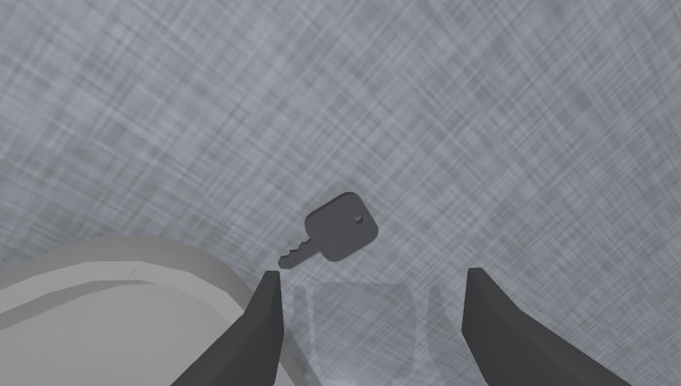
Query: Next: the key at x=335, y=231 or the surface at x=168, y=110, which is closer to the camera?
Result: the surface at x=168, y=110
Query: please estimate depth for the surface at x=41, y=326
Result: 6 inches
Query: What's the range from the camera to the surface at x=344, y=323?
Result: 7 inches
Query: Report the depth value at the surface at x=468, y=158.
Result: 6 inches
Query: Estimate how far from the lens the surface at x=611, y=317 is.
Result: 9 inches
